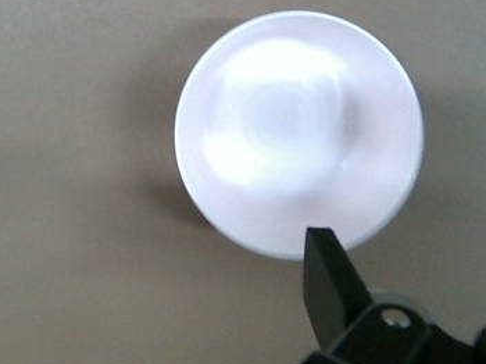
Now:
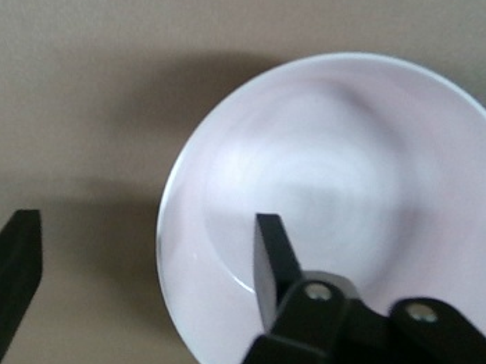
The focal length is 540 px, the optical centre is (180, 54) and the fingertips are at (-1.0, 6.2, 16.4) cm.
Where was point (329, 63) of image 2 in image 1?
[294, 18]
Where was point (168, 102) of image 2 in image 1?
[181, 54]
